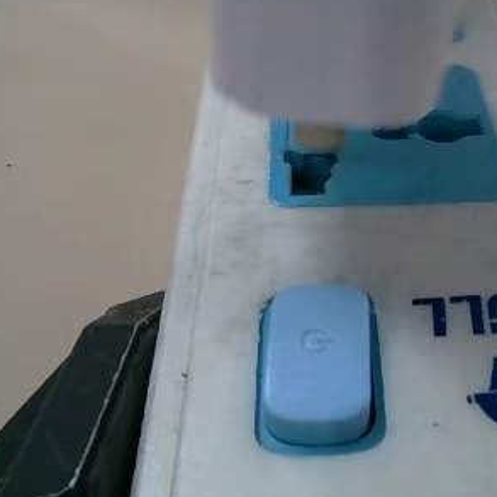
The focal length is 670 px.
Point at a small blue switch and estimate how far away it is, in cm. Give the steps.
Location: (316, 331)
Opposite edges: (262, 365), (370, 365)
Apparent size = 370 - 262 = 108 px
Physical size ≈ 1.1 cm
Depth = focal length * physical size / apparent size = 670 * 1.1 / 108 = 6.8 cm
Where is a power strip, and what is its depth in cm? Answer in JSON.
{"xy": [492, 297], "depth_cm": 7.5}
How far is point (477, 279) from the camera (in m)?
0.077
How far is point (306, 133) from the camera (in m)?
0.090
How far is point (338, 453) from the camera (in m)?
0.064
